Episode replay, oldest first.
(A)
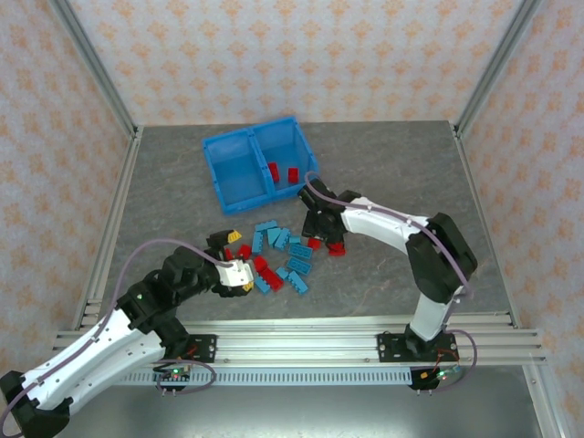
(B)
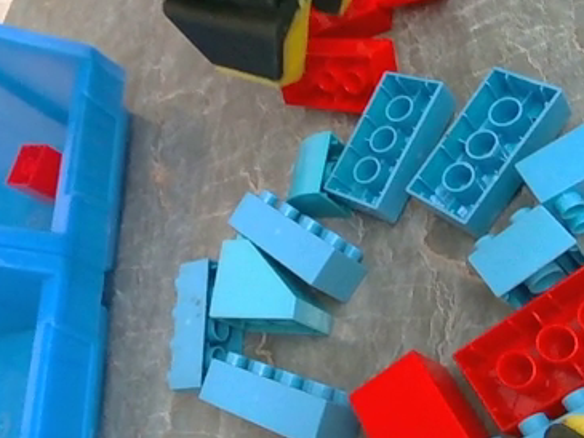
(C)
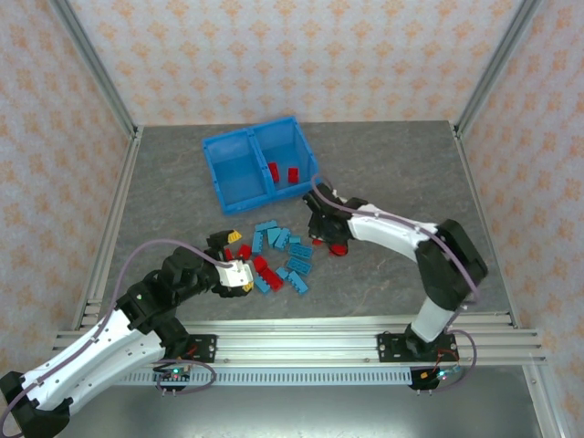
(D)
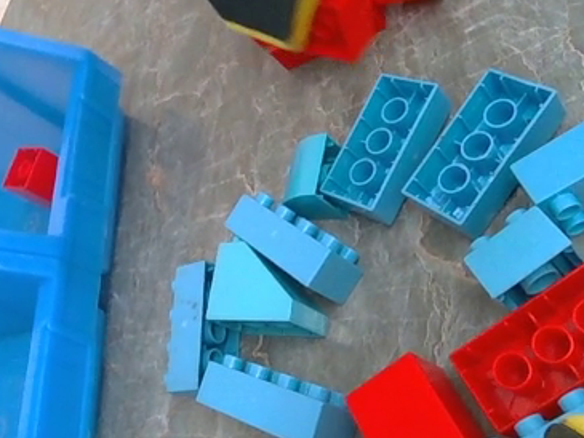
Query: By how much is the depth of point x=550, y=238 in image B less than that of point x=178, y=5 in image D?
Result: 24.5 centimeters
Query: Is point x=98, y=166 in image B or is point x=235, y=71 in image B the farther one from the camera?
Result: point x=98, y=166 in image B
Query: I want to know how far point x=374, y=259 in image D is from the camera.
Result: 29.5 centimeters
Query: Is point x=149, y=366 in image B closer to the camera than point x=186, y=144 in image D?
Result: yes
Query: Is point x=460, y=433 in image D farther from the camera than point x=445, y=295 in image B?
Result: no
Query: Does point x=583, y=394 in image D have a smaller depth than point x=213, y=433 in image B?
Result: yes
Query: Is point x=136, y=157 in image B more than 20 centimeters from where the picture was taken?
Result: yes
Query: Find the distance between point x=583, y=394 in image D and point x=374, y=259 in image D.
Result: 11.0 centimeters
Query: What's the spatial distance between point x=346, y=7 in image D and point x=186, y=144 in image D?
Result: 14.2 centimeters
